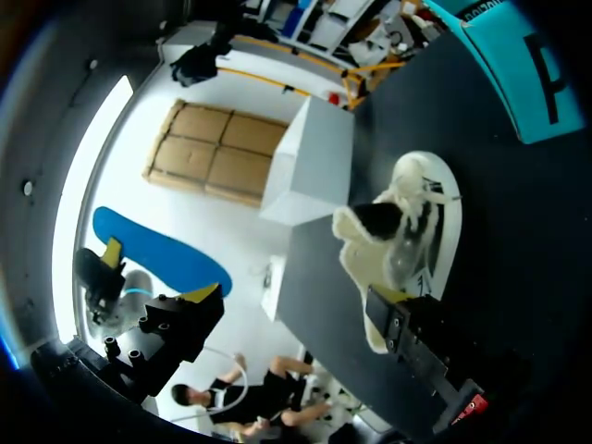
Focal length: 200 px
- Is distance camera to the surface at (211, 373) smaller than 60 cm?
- no
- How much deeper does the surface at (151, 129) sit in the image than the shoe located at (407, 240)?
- approx. 120.7 cm
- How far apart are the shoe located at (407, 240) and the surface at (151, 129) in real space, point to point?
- approx. 213.2 cm
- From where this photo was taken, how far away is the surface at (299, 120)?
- approx. 56.5 cm
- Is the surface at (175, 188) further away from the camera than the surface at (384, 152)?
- yes
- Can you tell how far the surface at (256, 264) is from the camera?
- approx. 157.0 cm
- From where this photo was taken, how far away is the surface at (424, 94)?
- approx. 24.3 cm
